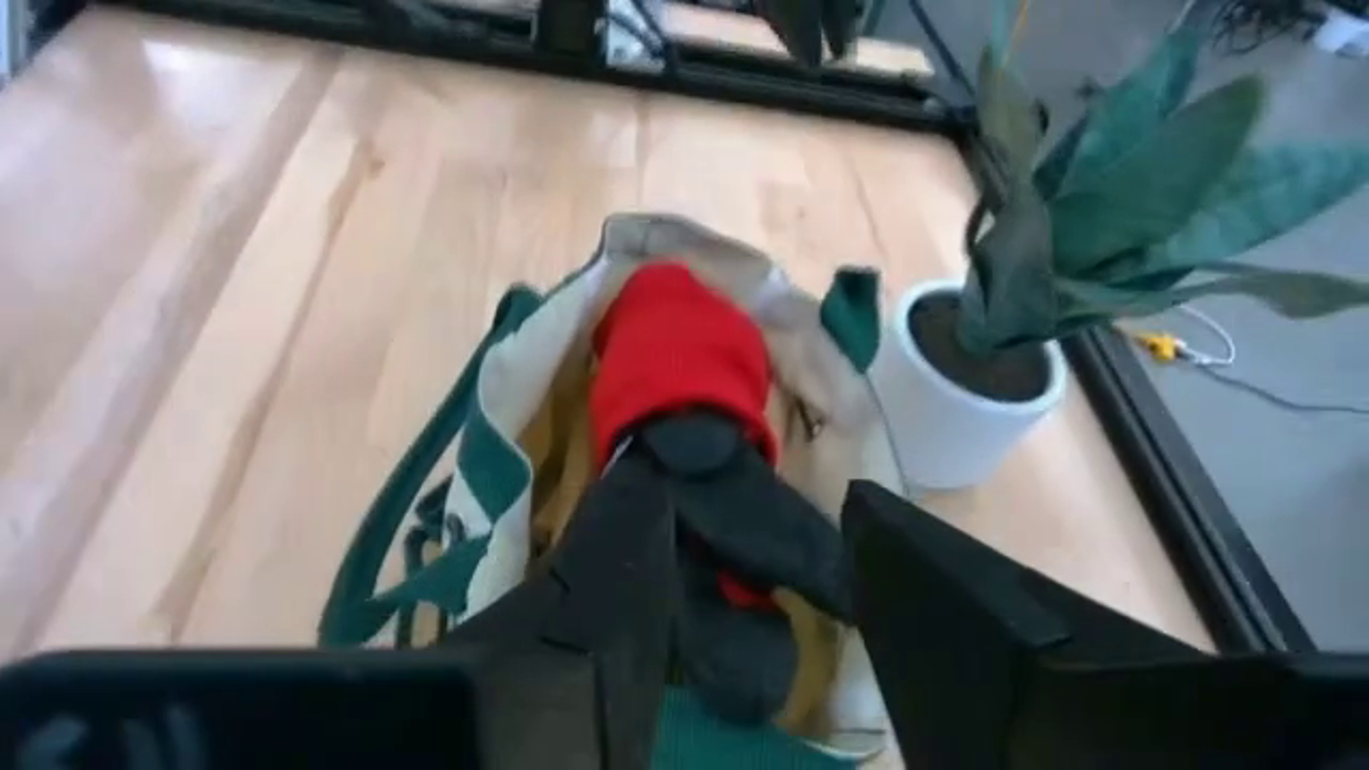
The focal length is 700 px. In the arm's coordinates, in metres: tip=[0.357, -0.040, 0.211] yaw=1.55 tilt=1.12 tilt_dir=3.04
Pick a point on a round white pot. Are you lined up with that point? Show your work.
Round white pot: at (965, 396)
Where the gripper would land if it went straight down: (672, 688)
Error right in the image ~ 0.151 m
Error up in the image ~ 0.168 m
Image right, in the arm's axes = (cos(yaw), sin(yaw)) = (cos(1.55), sin(1.55)) = (0.021, 1.000)
Image up, in the arm's axes = (-sin(yaw), cos(yaw)) = (-1.000, 0.021)
Move = error right * image right + error up * image up = 0.151 * (0.021, 1.000) + 0.168 * (-1.000, 0.021) = (-0.165, 0.155) m
Target = tip + move = (0.357, -0.040) + (-0.165, 0.155) = (0.192, 0.115) m
Distance to move = sqrt((-0.165)**2 + 0.155**2) = 0.226 m
Lined up (within 0.02 m)? 0.226 >= 0.02, so no
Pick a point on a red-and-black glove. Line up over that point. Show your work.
Red-and-black glove: at (683, 351)
Where the gripper would land if it went straight down: (672, 688)
Error right in the image ~ 0.000 m
Error up in the image ~ 0.100 m
Image right, in the arm's axes = (cos(yaw), sin(yaw)) = (cos(1.55), sin(1.55)) = (0.021, 1.000)
Image up, in the arm's axes = (-sin(yaw), cos(yaw)) = (-1.000, 0.021)
Move = error right * image right + error up * image up = 0.000 * (0.021, 1.000) + 0.100 * (-1.000, 0.021) = (-0.100, 0.002) m
Target = tip + move = (0.357, -0.040) + (-0.100, 0.002) = (0.257, -0.038) m
Distance to move = sqrt((-0.100)**2 + 0.002**2) = 0.100 m
Lined up to begin with (within 0.02 m)? 0.100 >= 0.02, so no
